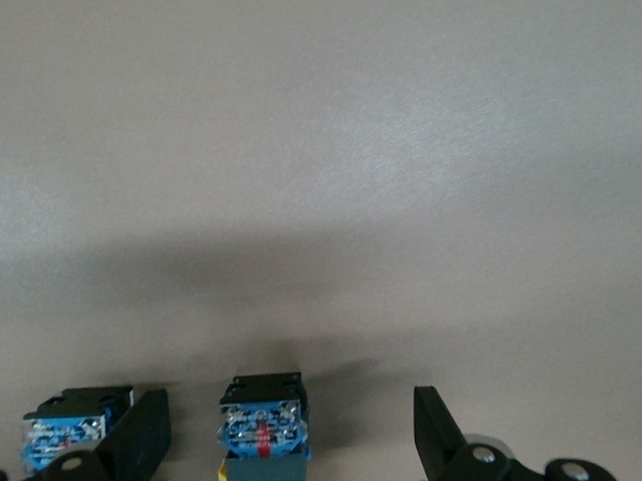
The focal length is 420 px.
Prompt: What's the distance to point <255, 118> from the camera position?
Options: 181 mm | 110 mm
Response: 181 mm

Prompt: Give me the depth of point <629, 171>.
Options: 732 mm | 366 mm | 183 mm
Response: 183 mm

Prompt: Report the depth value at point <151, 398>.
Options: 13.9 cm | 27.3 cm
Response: 13.9 cm

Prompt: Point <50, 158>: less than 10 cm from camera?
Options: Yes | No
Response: No

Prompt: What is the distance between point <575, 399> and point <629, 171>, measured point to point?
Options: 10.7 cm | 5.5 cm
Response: 10.7 cm

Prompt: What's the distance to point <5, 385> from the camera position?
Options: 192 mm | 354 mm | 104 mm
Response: 192 mm

